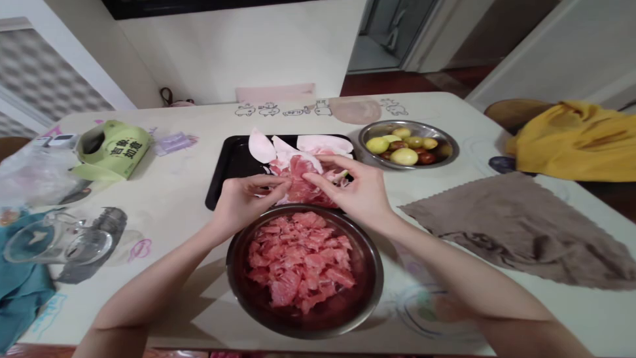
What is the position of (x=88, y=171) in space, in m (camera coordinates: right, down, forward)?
(-0.526, -0.021, 0.362)

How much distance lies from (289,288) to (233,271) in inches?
3.34

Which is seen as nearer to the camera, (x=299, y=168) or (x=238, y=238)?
(x=299, y=168)

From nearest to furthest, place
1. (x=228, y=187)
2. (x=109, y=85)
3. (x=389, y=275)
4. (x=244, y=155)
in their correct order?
(x=228, y=187), (x=389, y=275), (x=244, y=155), (x=109, y=85)

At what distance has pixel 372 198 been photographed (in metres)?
0.266

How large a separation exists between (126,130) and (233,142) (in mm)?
302

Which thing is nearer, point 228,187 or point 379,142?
point 228,187

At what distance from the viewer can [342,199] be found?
264mm

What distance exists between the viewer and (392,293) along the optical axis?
0.367m

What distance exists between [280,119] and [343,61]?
0.693 meters

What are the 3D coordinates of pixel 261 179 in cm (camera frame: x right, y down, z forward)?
(-7.5, 0.2, 26.6)

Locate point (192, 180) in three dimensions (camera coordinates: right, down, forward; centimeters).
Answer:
(-30.7, 0.6, 45.1)

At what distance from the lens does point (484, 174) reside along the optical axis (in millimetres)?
565

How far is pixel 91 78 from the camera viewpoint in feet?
1.884

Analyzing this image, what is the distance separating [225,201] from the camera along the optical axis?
245 millimetres

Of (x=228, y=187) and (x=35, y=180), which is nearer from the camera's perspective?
(x=228, y=187)

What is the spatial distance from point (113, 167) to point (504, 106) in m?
1.090

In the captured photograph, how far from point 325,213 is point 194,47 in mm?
1115

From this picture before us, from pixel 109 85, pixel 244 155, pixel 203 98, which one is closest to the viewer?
pixel 244 155

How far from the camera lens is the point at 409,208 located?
47.0cm

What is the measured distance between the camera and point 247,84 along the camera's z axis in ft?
3.375

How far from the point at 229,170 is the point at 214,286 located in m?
0.303

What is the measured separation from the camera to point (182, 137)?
20.01 inches
